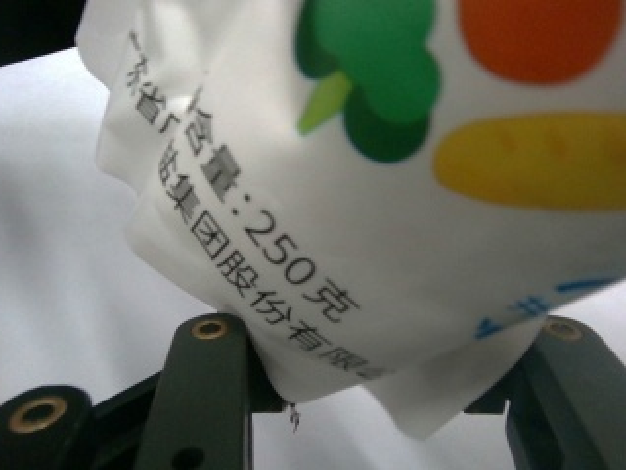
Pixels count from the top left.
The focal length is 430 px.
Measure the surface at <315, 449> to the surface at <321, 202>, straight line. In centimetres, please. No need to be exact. About 10 centimetres, straight-line.
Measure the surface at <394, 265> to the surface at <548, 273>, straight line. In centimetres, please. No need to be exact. About 2 centimetres, straight-line.
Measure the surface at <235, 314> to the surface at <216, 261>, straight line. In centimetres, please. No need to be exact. About 1 centimetre, straight-line.
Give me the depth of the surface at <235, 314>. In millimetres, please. Roughly 77 millimetres.
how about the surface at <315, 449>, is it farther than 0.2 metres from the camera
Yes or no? No.
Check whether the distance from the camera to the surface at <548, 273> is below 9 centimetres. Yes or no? Yes.
